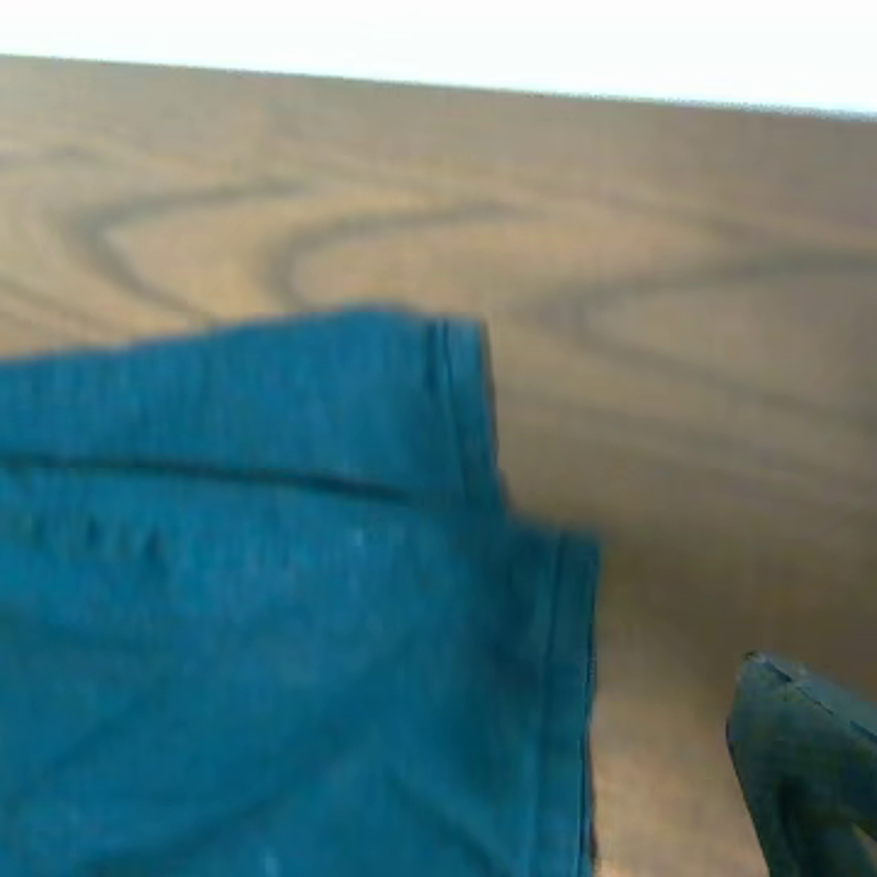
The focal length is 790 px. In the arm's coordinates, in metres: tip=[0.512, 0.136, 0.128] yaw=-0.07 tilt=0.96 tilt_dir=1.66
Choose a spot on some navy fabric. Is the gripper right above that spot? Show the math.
Navy fabric: at (200, 551)
Spot straight below the gripper: (446, 809)
Error right in the picture ≈ -0.073 m
Error up in the picture ≈ 0.075 m
Picture right, in the arm's axes = (cos(yaw), sin(yaw)) = (cos(-0.07), sin(-0.07)) = (0.998, -0.070)
Picture up, in the arm's axes = (-sin(yaw), cos(yaw)) = (0.070, 0.998)
Move = error right · picture right + error up · picture up = -0.073 · (0.998, -0.070) + 0.075 · (0.070, 0.998) = (-0.068, 0.080) m
Goal = tip + move = (0.512, 0.136) + (-0.068, 0.080) = (0.444, 0.216) m
Distance to move = √((-0.068)² + 0.080²) = 0.105 m
Lined up (within 0.02 m)? 0.105 ≥ 0.02, so no
